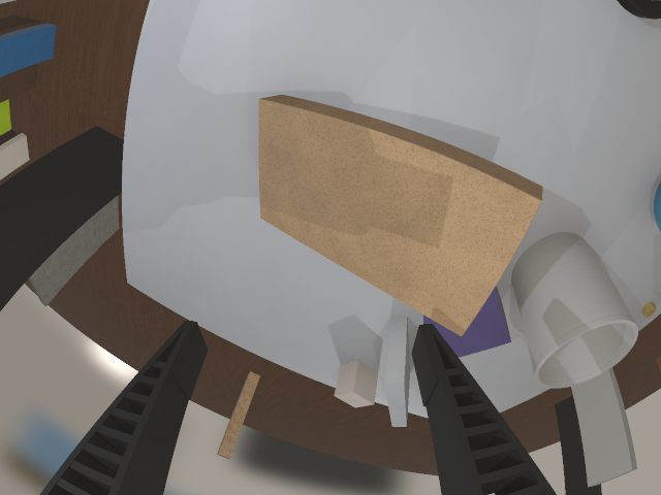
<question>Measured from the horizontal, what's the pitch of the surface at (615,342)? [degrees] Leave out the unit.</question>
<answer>89</answer>
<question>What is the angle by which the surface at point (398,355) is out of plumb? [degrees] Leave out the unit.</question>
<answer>0</answer>
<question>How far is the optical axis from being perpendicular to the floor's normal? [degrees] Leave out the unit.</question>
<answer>50</answer>
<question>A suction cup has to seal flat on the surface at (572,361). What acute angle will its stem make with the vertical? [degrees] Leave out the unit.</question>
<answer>89</answer>
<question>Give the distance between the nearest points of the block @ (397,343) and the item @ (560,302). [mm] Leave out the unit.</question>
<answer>148</answer>
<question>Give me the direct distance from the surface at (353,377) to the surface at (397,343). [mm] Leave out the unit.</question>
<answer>144</answer>
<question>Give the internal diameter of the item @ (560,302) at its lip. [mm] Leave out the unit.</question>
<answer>112</answer>
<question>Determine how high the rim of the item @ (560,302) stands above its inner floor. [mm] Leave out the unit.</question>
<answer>127</answer>
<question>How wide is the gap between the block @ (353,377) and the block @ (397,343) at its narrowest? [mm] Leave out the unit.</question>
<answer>34</answer>
